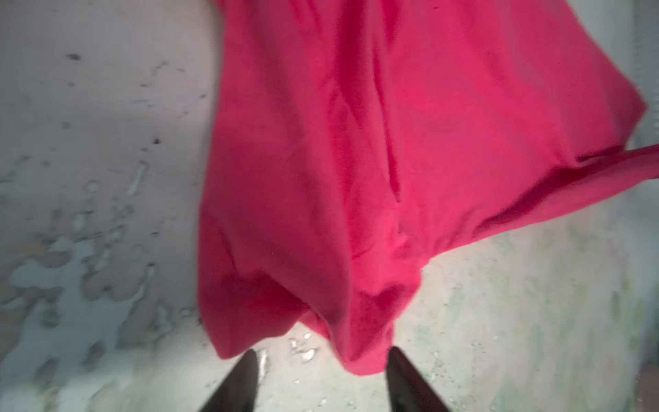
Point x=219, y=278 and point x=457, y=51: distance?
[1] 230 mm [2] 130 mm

1

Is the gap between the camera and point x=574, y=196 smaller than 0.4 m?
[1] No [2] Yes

2

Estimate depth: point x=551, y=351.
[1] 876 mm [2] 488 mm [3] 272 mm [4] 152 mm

3

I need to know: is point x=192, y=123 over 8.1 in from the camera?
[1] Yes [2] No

2

